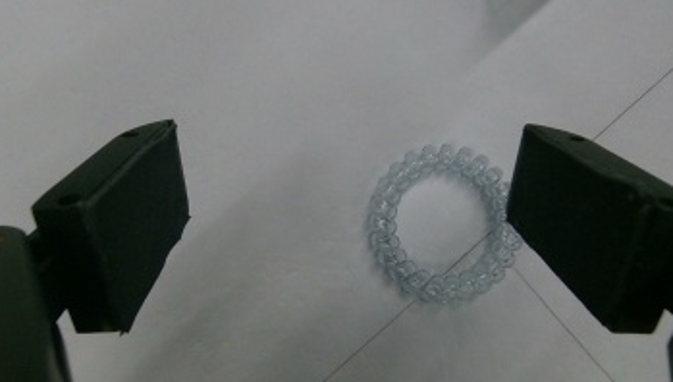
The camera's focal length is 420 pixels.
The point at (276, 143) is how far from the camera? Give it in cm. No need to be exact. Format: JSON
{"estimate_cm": 15}
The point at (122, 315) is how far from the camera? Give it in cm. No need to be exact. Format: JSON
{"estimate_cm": 7}
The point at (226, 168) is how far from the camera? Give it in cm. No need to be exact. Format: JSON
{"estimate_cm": 15}
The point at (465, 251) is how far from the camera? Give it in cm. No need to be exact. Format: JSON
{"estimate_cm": 15}
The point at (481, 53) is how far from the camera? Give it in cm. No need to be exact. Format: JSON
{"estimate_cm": 16}
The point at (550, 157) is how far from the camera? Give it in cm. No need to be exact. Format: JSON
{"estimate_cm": 9}
